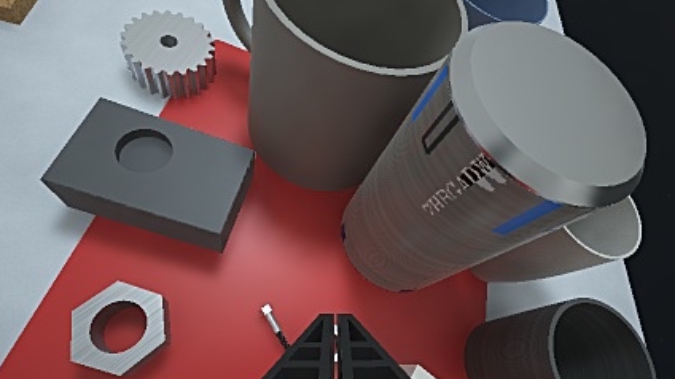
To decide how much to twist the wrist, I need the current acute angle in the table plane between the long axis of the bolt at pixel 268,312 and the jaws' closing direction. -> 57°
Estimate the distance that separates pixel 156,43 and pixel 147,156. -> 3 inches
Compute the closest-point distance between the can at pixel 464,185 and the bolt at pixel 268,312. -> 2 inches
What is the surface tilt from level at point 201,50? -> 2°
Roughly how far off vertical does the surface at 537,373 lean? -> 2°
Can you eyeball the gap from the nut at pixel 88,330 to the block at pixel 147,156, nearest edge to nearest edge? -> 1 inch
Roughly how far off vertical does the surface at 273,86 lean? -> 0°
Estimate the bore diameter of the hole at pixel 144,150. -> 1 inch
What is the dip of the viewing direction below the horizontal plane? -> 59°
